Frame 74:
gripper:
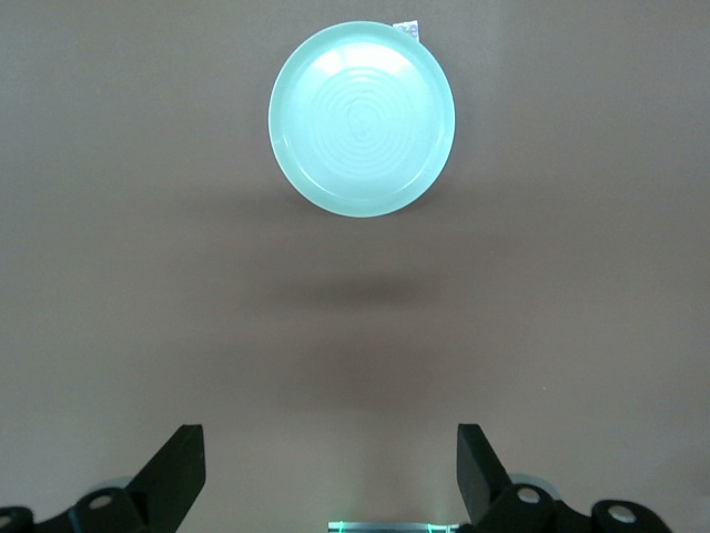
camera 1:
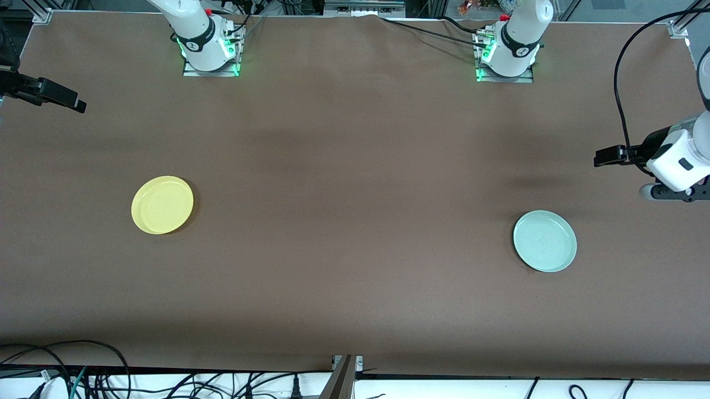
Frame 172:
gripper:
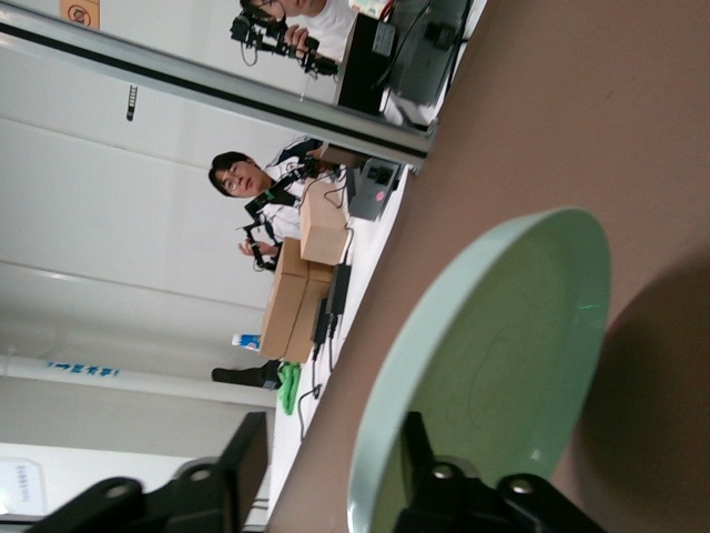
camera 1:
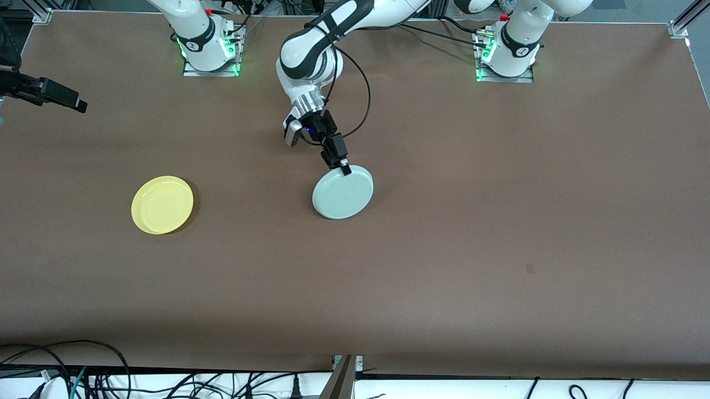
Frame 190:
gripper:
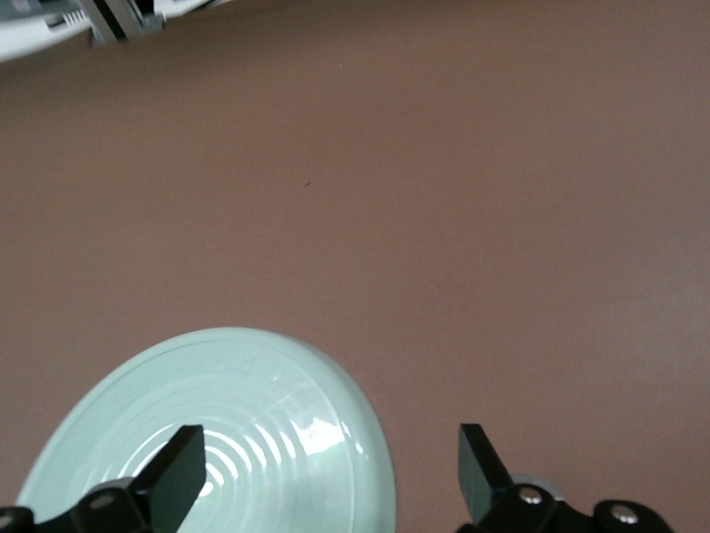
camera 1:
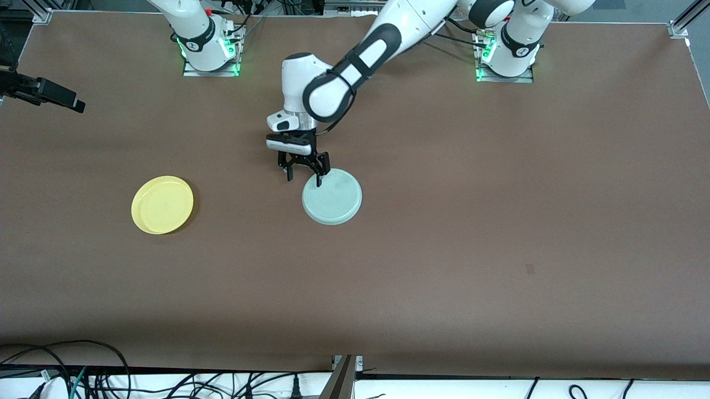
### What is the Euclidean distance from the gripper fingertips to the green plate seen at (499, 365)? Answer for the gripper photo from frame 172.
9 cm

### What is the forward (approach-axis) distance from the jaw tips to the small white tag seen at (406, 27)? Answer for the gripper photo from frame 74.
27 cm

